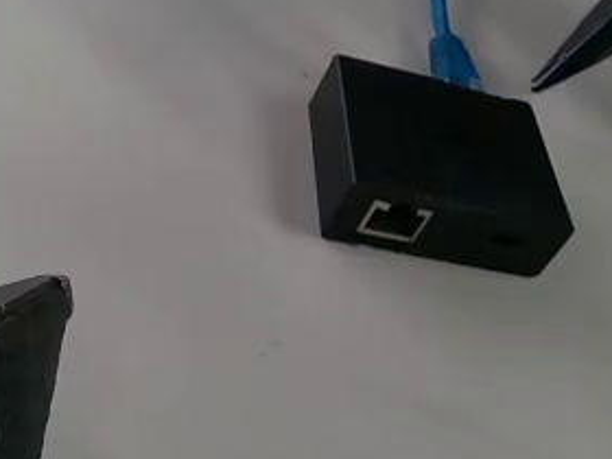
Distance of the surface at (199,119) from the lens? 7.8 in
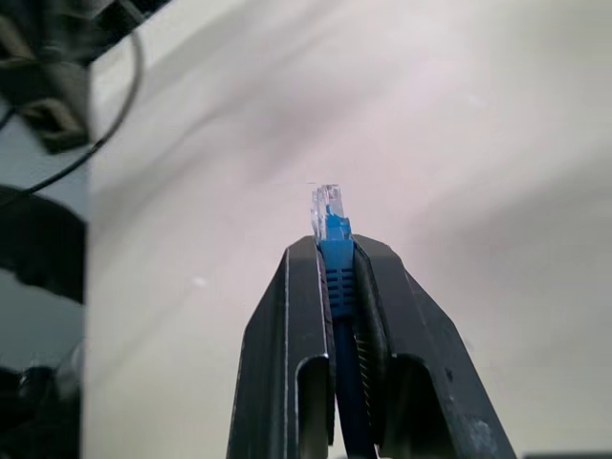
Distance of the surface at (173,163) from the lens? 11.7 in
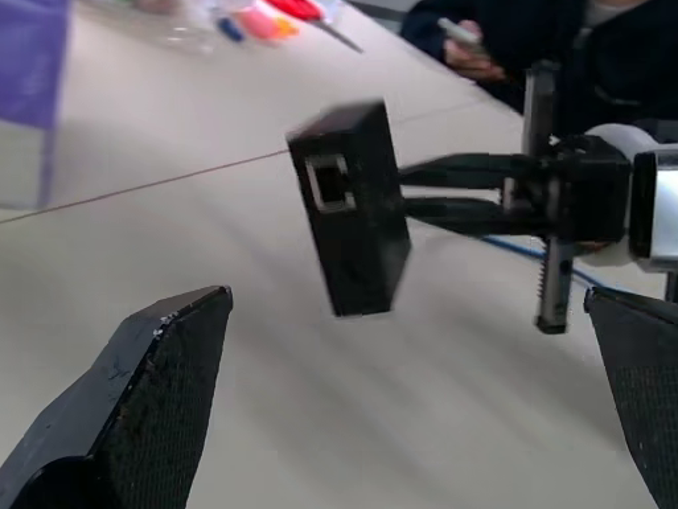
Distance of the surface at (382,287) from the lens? 6.6 in
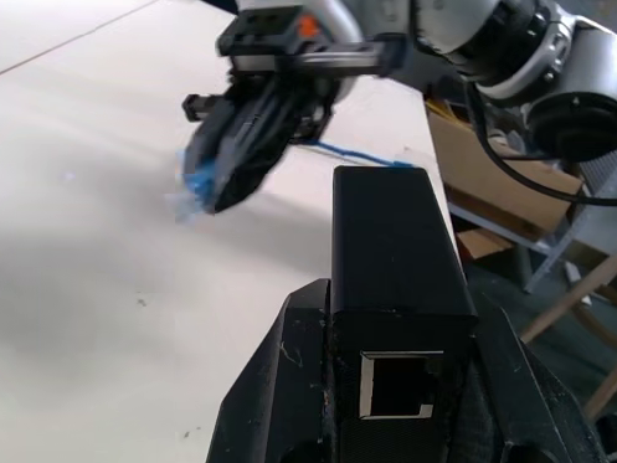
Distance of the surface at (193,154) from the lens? 8.1 in
